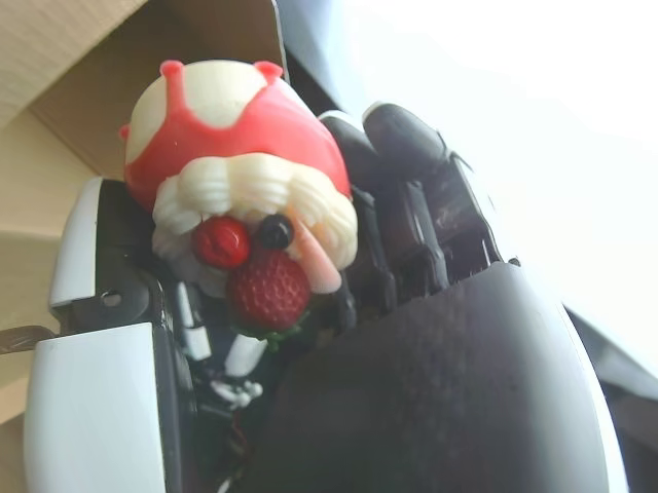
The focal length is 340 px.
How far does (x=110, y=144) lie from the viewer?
10.72 inches
